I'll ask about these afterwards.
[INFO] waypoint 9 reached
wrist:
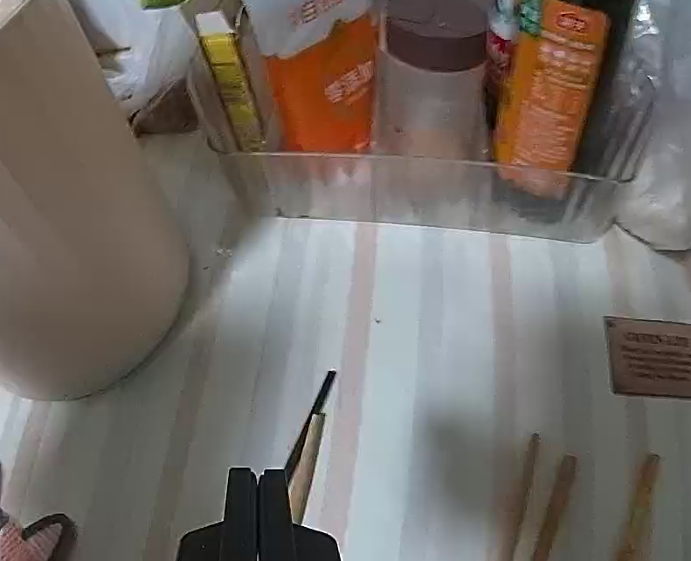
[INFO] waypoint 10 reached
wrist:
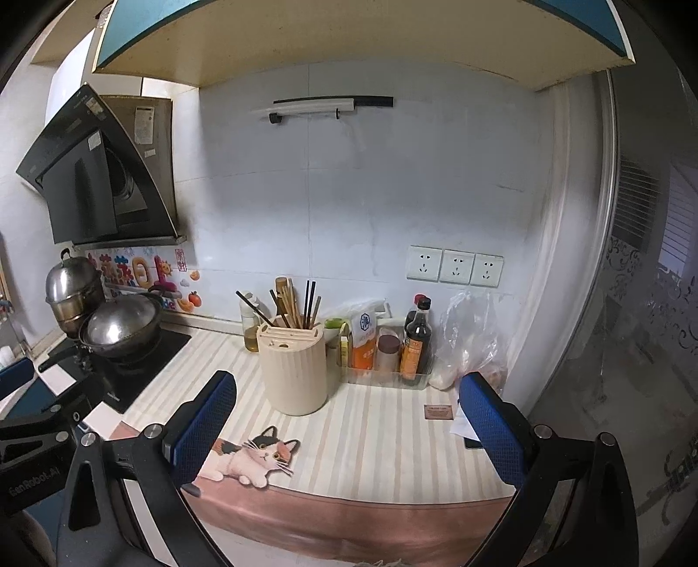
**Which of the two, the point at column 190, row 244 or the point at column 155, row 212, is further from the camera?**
the point at column 190, row 244

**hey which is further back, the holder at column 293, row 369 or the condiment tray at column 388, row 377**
the condiment tray

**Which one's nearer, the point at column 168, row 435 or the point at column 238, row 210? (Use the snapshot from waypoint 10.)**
the point at column 168, row 435

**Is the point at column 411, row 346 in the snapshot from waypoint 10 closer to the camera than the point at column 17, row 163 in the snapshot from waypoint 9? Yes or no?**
no

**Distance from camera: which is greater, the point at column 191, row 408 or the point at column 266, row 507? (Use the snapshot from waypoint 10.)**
the point at column 266, row 507

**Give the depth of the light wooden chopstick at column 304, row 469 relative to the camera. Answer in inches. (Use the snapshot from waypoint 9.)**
9.5 in

